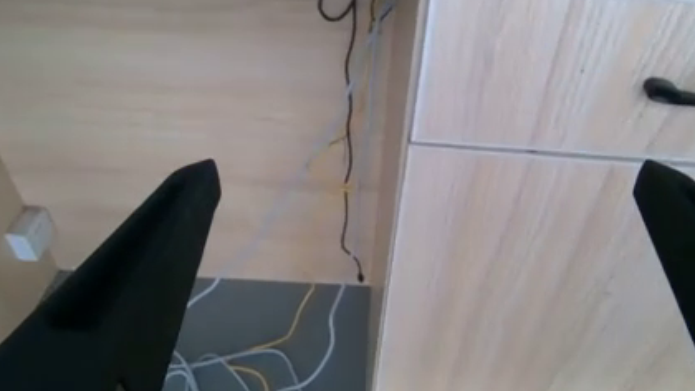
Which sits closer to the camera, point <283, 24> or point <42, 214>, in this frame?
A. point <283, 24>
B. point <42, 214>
A
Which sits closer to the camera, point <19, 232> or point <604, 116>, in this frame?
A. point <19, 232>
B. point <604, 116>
B
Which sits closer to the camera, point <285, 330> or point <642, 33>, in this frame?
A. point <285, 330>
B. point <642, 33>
B
